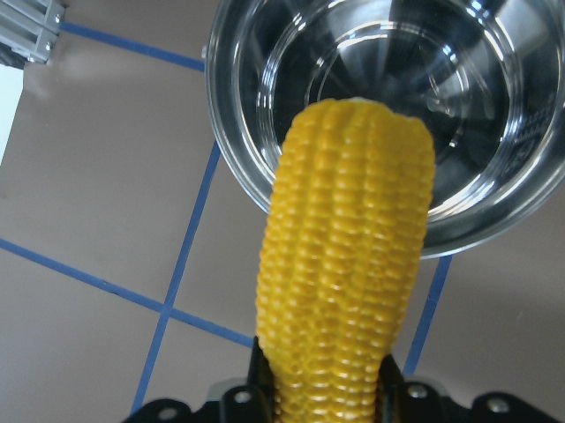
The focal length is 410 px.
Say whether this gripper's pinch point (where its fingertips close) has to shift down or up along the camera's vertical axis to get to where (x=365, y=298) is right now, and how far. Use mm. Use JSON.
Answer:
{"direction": "up", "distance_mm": 34}

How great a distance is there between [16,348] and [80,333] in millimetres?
82

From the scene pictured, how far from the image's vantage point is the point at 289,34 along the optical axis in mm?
325

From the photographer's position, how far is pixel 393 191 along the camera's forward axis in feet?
0.375

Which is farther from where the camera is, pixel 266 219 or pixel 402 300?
pixel 266 219

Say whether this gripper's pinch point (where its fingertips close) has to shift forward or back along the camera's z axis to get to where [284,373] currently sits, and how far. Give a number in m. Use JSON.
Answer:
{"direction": "back", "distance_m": 0.040}

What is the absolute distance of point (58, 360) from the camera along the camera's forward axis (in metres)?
0.432

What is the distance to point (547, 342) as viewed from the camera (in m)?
0.349

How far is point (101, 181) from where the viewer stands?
1.398 feet

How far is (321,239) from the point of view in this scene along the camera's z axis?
116 millimetres

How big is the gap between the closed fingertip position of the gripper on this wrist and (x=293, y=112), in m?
0.229

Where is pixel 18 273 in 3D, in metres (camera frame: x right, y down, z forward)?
(-0.292, 0.069, 0.443)

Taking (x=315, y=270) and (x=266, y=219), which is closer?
(x=315, y=270)

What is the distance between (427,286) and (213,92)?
9.80 inches

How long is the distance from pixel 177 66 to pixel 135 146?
93 millimetres

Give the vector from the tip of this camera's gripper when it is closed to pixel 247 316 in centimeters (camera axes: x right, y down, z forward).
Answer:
(-4.9, 4.5, 23.6)

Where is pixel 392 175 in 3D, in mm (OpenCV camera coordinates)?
(30, -10, 114)

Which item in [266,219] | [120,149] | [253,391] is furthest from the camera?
[120,149]

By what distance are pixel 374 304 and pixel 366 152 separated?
43 mm

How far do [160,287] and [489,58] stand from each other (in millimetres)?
355

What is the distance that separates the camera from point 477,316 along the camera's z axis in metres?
0.360

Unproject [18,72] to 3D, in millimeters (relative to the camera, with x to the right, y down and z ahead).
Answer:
(-293, -152, 446)

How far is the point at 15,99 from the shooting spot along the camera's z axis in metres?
0.447

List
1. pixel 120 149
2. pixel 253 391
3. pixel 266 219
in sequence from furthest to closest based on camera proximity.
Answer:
pixel 120 149 > pixel 266 219 > pixel 253 391

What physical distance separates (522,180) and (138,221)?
0.342 metres

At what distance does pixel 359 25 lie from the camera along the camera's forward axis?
33.4 centimetres
